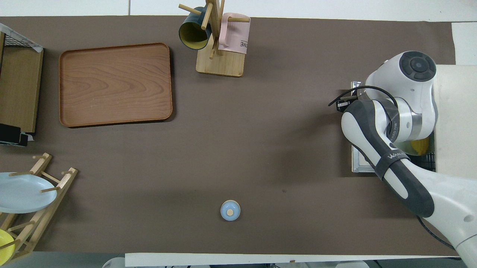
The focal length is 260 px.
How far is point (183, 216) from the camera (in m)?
0.830
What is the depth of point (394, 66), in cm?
49.9
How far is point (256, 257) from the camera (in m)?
0.816
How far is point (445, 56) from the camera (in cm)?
88.0
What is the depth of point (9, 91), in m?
0.846
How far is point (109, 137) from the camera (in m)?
0.843
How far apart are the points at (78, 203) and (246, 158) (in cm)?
56.0
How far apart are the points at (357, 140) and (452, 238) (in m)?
0.210
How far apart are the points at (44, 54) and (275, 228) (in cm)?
97.6
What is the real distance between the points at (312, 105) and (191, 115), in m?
0.409
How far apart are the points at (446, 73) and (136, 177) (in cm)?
94.6
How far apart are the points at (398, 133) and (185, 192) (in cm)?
62.5
